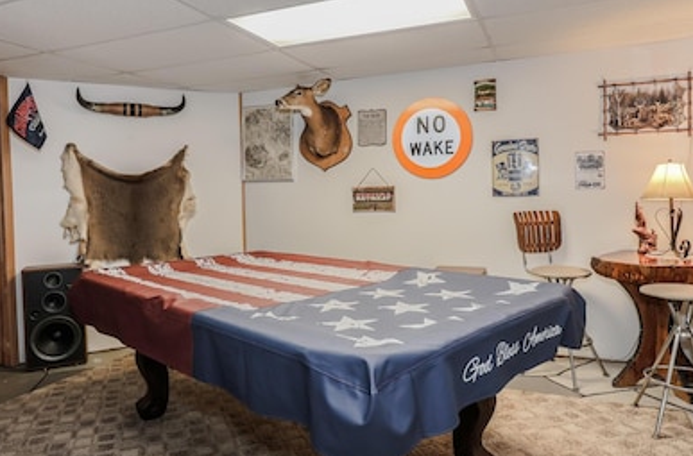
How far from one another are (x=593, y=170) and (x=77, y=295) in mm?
3512

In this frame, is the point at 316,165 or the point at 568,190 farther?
the point at 316,165

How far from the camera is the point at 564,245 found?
399cm

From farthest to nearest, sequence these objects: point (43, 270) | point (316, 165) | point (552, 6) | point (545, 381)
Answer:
point (316, 165), point (43, 270), point (545, 381), point (552, 6)

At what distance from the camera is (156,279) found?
2.76 metres

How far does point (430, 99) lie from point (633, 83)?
1527 millimetres

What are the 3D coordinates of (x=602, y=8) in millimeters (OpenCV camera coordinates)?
(1471, -1257, 2986)

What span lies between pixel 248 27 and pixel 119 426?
8.14ft

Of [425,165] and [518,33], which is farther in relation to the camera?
[425,165]

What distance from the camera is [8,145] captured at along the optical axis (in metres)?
4.38

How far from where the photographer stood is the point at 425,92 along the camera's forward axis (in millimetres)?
4459

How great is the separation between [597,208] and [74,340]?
4.15 meters

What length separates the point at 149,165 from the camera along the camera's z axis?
4.99 meters

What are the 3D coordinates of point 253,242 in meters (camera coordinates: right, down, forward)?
(-0.91, 0.15, 5.36)

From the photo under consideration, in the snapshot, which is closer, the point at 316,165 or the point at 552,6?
the point at 552,6

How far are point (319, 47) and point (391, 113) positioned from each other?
1.06 metres

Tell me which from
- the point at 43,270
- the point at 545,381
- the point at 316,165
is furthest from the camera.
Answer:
the point at 316,165

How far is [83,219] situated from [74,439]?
7.25 feet

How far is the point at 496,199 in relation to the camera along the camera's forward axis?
166 inches

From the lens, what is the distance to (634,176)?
3762 mm

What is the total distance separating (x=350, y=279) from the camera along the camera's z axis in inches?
104

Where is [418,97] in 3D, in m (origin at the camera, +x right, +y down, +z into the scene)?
(0.62, -1.10, 4.48)

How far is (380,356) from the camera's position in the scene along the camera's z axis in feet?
4.44
